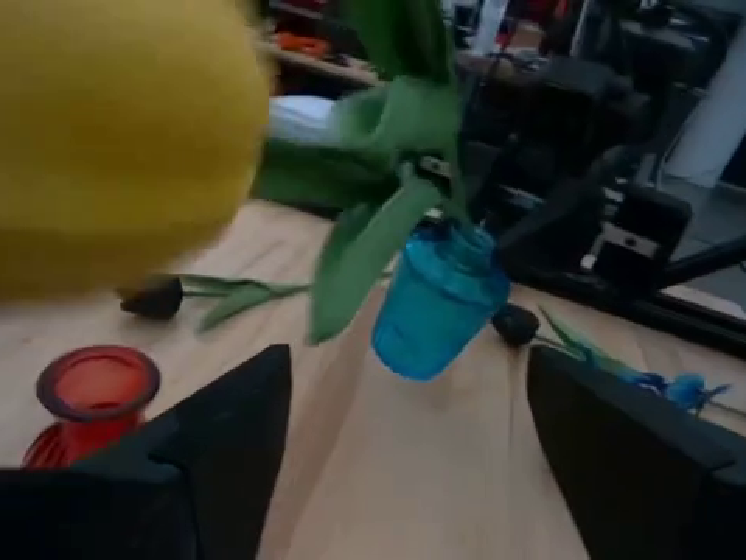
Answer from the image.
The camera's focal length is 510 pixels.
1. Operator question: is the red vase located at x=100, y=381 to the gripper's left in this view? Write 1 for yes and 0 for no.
1
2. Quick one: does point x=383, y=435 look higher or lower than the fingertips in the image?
lower
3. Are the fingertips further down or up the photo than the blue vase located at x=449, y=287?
down
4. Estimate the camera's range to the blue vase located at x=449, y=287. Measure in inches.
11.1
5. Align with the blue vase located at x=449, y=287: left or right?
right
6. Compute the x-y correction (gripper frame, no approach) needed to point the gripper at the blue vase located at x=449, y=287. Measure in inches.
1.3 right / 1.7 down
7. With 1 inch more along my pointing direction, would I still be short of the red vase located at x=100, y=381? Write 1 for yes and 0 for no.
1
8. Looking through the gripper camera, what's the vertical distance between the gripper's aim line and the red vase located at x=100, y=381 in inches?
1.4 down
